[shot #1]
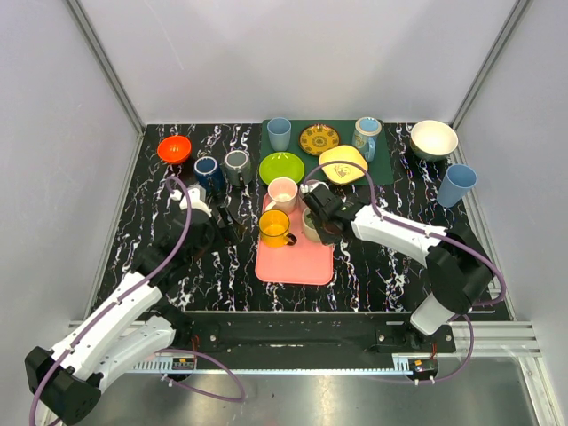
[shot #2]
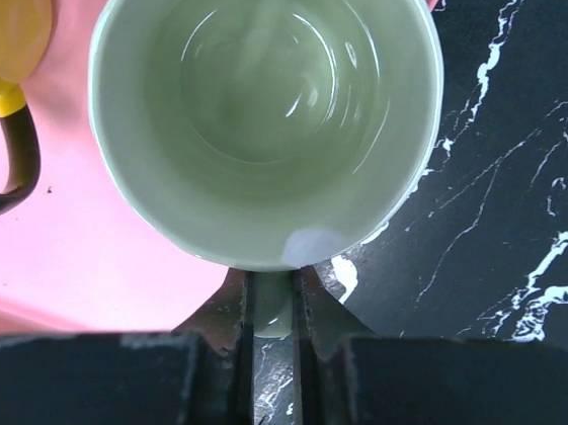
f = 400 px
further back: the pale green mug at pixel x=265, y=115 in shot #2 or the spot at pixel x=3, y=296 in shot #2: spot at pixel x=3, y=296 in shot #2
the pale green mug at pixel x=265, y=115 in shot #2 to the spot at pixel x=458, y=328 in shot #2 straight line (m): 0.183
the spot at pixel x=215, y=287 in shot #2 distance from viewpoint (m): 0.215
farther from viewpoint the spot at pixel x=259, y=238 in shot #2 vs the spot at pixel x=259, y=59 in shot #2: spot at pixel x=259, y=59 in shot #2
